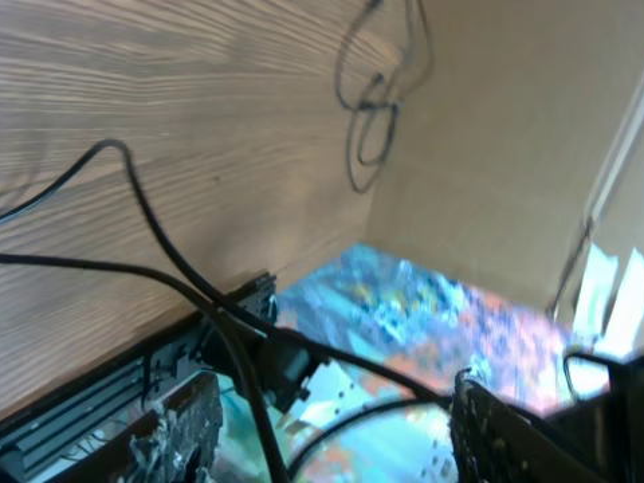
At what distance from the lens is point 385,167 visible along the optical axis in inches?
38.40

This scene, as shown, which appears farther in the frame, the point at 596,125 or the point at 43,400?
the point at 596,125

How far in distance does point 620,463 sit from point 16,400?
0.431 metres

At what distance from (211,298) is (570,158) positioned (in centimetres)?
69.1

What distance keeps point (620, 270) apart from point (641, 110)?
294 millimetres

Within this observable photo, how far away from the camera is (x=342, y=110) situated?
2.365 ft

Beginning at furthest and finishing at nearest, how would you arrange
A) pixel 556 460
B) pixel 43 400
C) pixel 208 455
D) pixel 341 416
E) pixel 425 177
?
pixel 425 177, pixel 341 416, pixel 43 400, pixel 208 455, pixel 556 460

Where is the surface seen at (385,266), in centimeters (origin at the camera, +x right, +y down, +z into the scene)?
(15.6, 6.0, 106.1)

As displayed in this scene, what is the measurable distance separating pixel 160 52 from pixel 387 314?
85.0 cm

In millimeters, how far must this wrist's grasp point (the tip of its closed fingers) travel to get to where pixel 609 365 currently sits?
180

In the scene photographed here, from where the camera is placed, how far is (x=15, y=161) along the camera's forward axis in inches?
12.22

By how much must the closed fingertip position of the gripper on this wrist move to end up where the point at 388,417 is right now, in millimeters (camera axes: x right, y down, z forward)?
(70, 159, 378)

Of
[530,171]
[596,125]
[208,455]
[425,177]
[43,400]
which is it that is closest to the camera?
[208,455]

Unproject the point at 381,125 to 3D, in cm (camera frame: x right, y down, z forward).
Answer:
(12.4, -24.0, 89.6)

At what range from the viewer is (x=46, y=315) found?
373 mm

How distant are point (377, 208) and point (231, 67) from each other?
60.5cm

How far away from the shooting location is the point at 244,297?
61.5 centimetres

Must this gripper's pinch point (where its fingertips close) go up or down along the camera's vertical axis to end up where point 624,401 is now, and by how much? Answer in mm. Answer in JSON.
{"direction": "down", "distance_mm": 28}

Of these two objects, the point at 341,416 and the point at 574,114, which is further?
the point at 574,114

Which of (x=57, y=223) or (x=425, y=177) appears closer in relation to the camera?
(x=57, y=223)

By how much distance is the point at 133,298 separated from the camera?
0.454 m

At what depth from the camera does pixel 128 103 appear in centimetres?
37.0

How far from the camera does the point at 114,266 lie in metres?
0.418

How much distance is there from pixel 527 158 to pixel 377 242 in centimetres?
37.5

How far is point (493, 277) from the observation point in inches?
36.41

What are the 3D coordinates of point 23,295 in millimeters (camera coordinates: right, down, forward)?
(-233, 42, 349)

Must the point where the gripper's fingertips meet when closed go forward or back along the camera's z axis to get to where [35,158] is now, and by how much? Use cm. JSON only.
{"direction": "forward", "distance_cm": 22.6}
